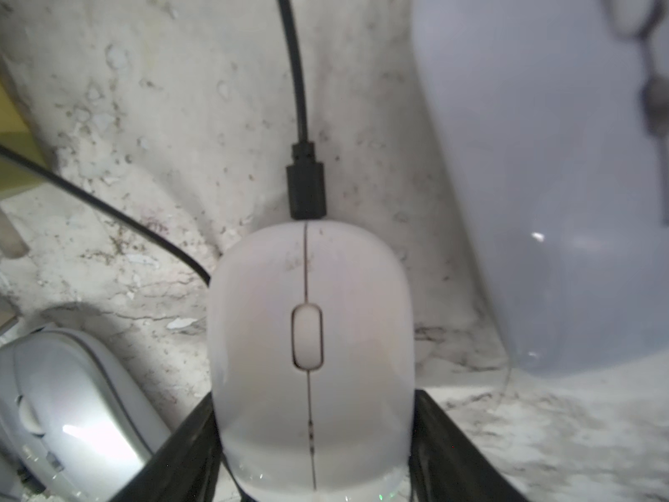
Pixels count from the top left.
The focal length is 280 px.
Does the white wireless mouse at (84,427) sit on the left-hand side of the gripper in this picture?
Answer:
yes
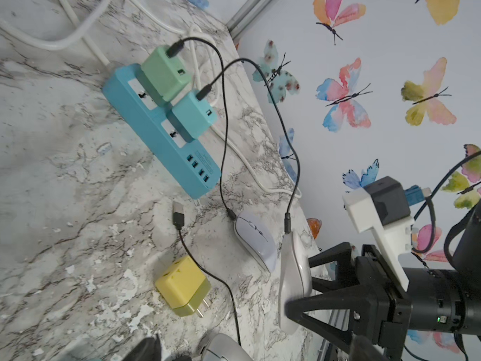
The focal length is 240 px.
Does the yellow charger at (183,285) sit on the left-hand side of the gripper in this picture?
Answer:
yes
